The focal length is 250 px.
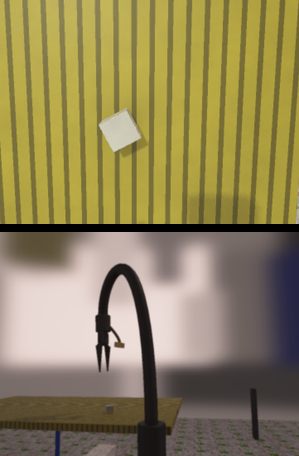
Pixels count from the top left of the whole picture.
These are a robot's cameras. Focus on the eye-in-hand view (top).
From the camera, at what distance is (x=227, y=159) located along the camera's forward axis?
0.960 feet

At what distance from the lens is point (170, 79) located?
278mm

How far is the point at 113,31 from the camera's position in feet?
0.878

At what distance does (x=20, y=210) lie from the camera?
0.928 ft

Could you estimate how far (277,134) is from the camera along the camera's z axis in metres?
0.293

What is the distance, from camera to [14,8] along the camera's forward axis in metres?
0.257

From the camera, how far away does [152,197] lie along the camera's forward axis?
0.292 metres

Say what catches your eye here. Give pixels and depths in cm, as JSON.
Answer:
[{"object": "block", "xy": [120, 130], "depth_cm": 24.9}]
